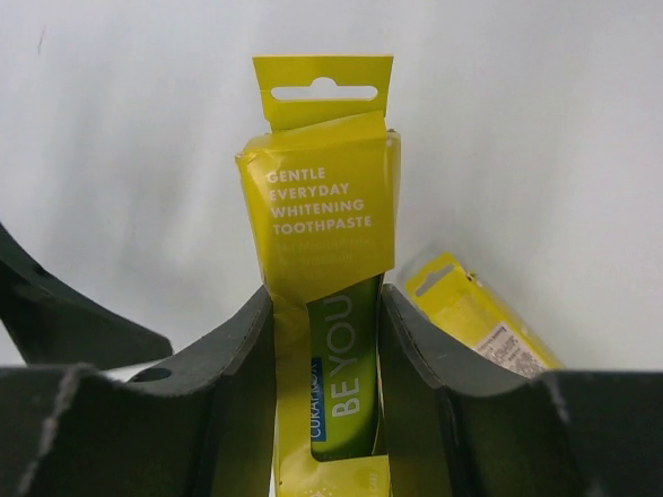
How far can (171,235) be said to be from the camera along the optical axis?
35.2 centimetres

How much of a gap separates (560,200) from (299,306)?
233 millimetres

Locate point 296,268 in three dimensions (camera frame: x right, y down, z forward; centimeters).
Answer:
(-0.9, 0.5, 11.9)

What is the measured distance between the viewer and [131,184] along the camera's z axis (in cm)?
36.3

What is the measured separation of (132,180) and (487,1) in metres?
0.30

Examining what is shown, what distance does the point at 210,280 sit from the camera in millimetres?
341

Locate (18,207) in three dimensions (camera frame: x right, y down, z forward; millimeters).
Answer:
(-278, -37, 389)

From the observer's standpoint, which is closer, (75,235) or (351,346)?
(351,346)

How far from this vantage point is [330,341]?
0.437 feet

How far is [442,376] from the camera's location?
0.07m

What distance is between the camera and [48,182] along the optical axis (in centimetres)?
38.3

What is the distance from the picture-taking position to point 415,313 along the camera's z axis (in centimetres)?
11.2

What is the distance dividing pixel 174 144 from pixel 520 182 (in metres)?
0.26

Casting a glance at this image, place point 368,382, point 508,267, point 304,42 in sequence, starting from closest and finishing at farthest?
point 368,382 → point 508,267 → point 304,42

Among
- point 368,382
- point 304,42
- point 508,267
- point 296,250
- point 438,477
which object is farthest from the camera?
point 304,42

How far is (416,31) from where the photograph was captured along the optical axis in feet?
1.04

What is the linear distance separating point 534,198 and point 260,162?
0.24 metres

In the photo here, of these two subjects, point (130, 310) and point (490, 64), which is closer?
point (490, 64)

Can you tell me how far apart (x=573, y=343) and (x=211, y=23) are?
0.36 meters

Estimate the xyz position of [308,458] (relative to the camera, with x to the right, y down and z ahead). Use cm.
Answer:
(-0.7, 6.7, 14.1)

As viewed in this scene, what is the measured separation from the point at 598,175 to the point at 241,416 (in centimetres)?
28.9

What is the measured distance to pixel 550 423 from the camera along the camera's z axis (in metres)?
0.04

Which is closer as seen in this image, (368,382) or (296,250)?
(296,250)
